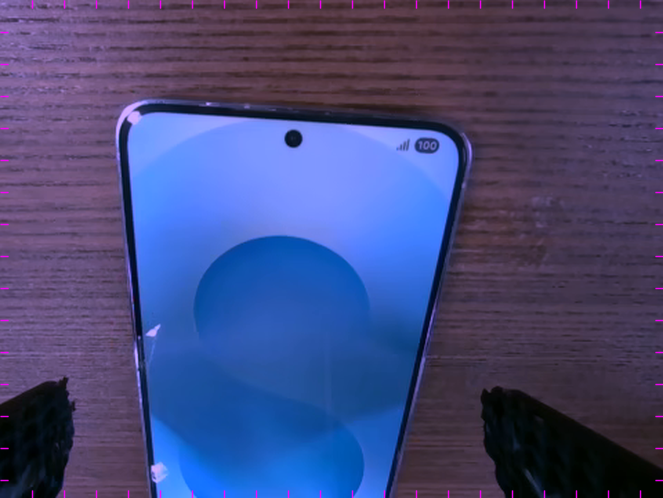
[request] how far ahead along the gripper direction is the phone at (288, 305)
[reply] 1.7cm
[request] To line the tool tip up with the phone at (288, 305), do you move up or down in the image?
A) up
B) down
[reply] A) up
